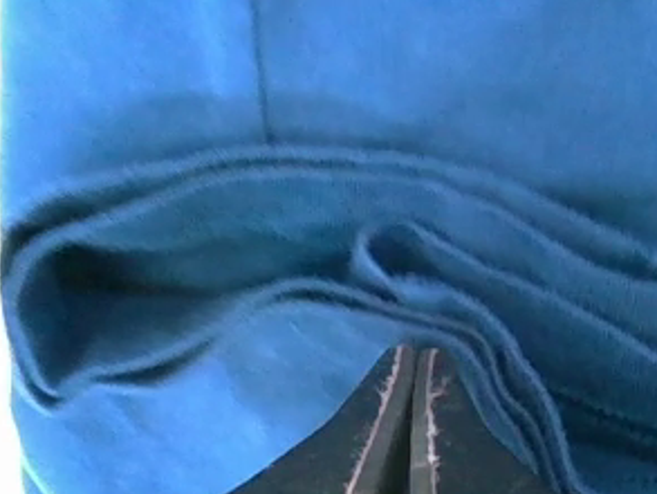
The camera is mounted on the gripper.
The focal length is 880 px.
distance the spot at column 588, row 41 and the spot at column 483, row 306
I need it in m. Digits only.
0.047

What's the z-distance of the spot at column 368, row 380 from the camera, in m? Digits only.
0.127

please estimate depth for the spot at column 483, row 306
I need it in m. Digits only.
0.147

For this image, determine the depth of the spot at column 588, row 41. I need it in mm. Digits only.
133

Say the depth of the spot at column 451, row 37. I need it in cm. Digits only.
13.9

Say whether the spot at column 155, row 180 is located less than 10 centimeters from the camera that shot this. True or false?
false

